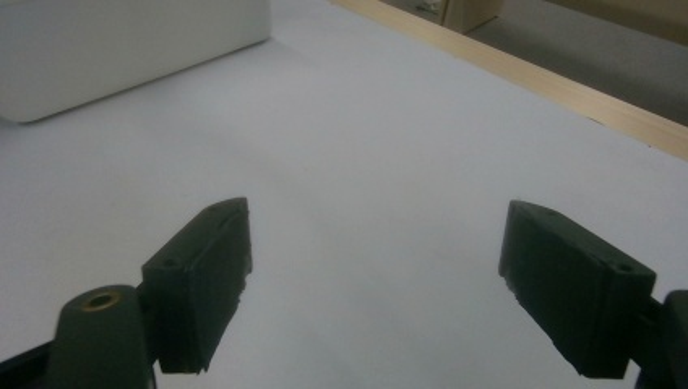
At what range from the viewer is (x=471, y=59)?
0.420 meters

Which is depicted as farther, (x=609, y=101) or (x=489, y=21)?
(x=489, y=21)

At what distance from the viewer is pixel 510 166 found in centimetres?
27.4

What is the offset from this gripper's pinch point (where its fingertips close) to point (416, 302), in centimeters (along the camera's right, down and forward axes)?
(3.3, 5.6, 9.0)

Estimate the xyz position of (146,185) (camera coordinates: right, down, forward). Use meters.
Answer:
(-0.144, -0.006, 0.257)

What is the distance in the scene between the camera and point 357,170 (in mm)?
271

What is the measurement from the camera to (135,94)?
328 mm

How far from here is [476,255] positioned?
22.3 centimetres

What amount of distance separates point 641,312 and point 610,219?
21.5 cm

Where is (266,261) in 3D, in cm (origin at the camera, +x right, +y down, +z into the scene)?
(-4.7, 4.2, 21.9)

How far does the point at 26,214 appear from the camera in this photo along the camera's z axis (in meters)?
0.237

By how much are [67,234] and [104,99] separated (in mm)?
151

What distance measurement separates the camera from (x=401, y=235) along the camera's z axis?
0.765 ft

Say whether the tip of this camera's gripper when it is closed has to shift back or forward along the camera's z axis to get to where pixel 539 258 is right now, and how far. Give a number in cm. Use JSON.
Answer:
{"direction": "back", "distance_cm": 2.9}

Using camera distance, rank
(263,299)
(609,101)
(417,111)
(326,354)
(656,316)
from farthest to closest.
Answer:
(609,101)
(417,111)
(263,299)
(326,354)
(656,316)

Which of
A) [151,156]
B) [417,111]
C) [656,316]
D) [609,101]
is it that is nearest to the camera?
[656,316]

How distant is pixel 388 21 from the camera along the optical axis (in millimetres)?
488

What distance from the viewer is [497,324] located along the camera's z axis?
0.634 feet

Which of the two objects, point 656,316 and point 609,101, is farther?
point 609,101

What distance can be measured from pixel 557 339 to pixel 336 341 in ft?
0.421

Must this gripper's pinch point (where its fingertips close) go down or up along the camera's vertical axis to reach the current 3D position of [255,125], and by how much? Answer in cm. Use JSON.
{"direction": "up", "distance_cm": 6.6}

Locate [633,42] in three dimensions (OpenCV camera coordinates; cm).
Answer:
(154.4, -80.6, 186.3)

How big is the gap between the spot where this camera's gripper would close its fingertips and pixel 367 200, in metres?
0.140

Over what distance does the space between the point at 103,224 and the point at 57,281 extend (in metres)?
0.042

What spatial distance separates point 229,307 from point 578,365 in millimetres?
76

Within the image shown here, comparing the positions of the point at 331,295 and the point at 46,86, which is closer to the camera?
the point at 331,295
